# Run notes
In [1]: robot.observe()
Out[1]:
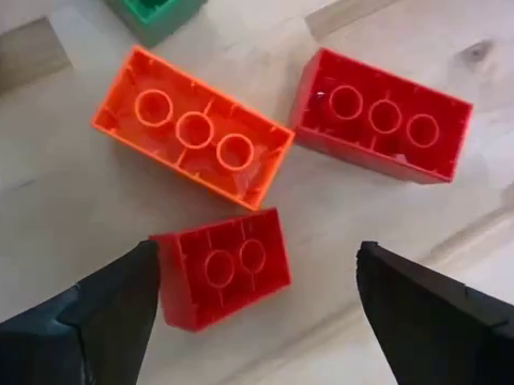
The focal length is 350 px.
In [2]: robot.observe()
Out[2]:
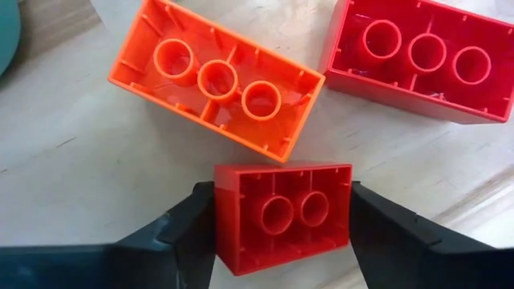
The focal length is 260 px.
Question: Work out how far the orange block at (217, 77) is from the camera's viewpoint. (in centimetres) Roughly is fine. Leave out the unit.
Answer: 9

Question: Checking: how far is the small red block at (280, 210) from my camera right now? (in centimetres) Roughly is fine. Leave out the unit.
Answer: 8

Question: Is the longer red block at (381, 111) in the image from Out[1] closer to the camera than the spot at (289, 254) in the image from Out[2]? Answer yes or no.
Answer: no

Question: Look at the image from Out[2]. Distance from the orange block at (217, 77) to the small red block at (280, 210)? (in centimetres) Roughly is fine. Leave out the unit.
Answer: 5

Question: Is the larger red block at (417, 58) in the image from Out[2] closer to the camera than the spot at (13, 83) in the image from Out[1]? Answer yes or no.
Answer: yes

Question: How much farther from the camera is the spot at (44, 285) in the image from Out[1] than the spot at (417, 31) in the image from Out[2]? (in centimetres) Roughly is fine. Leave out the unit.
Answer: 4

